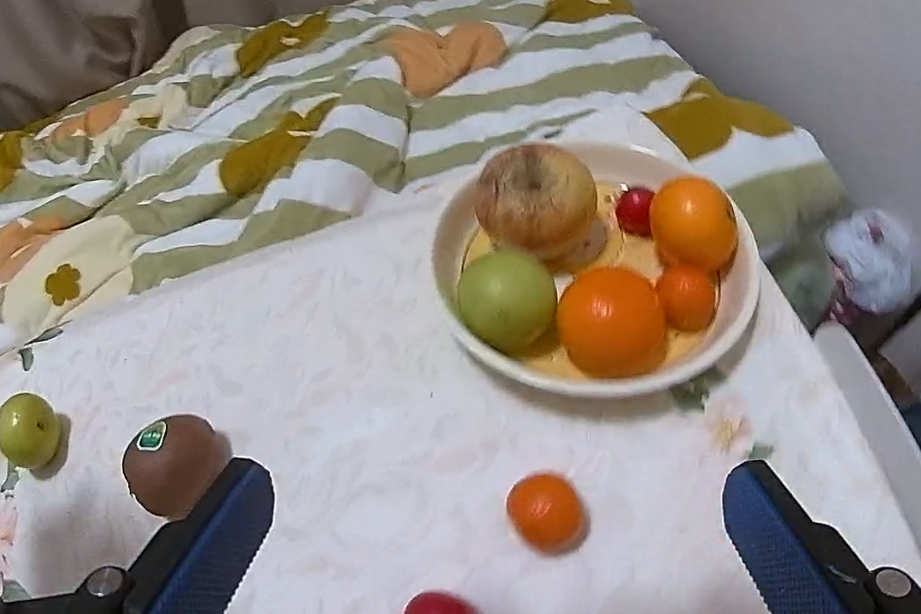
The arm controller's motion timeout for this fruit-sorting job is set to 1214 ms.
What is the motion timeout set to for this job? 1214 ms
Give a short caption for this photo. Gripper over a table of assorted fruit
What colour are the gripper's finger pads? The gripper's finger pads are blue.
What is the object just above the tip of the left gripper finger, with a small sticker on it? It looks like a brown kiwi fruit.
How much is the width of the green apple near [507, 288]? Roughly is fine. 0.05m
